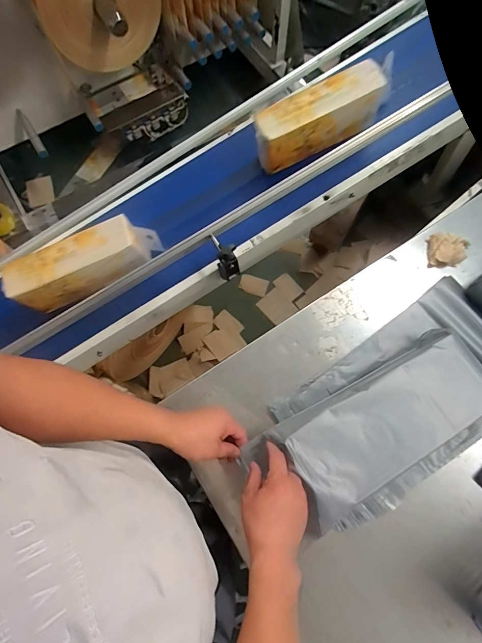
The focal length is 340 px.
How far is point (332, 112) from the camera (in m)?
0.83
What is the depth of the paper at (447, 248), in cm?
71.6
